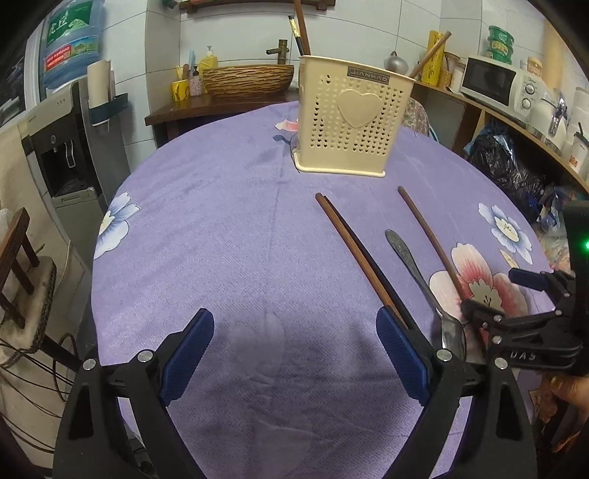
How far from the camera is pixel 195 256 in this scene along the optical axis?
0.584 ft

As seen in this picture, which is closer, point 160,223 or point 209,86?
point 160,223

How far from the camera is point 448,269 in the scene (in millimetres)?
190

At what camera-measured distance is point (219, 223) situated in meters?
0.207

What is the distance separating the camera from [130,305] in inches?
5.43

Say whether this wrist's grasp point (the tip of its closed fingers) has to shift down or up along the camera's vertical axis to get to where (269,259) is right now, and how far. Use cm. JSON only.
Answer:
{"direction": "up", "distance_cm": 2.5}

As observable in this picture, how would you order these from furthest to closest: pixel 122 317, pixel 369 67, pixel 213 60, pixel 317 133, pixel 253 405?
1. pixel 213 60
2. pixel 317 133
3. pixel 369 67
4. pixel 122 317
5. pixel 253 405

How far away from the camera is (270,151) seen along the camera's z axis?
1.066 ft

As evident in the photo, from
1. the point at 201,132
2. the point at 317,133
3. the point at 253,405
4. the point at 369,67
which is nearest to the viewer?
the point at 253,405

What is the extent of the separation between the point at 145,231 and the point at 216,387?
0.542 ft

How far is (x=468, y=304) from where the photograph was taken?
15.1cm

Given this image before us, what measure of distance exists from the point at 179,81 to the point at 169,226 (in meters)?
1.018

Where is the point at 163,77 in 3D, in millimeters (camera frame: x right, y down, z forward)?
(-590, -761, 668)

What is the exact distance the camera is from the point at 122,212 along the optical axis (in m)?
0.210

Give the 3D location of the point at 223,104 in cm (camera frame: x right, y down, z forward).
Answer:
(-25.7, -51.1, 65.9)

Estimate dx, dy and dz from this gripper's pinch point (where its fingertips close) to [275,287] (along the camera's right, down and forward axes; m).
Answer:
(-0.014, -0.005, 0.035)

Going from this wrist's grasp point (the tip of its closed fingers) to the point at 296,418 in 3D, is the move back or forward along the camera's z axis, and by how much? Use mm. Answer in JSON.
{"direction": "back", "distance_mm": 28}

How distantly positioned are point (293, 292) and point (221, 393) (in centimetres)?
8.8

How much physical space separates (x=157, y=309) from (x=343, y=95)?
11.05 inches

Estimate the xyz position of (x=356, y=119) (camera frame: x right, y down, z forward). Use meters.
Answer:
(0.075, -0.156, 0.238)

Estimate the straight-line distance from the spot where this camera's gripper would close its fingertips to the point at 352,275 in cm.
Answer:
6.7

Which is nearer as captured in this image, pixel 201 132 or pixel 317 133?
pixel 317 133

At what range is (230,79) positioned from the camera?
0.617 meters

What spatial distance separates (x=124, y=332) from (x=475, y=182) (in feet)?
2.007

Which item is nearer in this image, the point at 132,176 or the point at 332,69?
the point at 332,69

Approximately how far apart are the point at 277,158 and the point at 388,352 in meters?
0.289

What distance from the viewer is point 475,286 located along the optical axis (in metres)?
0.177
